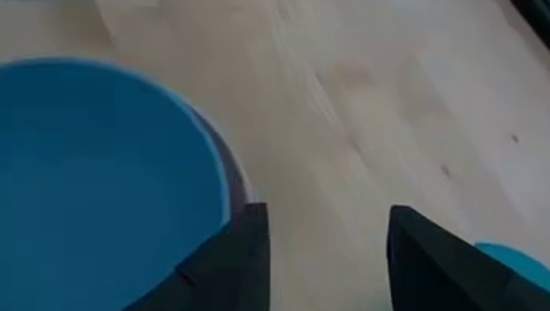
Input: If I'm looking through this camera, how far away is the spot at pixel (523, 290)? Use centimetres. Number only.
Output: 6.9
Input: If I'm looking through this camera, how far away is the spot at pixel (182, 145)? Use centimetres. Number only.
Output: 26.5
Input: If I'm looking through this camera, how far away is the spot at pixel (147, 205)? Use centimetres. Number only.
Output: 27.6
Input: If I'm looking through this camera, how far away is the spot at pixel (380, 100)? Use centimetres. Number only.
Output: 39.8
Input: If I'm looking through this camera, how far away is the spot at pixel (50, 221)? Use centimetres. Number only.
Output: 26.7
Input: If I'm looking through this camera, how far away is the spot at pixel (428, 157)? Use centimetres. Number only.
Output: 38.4
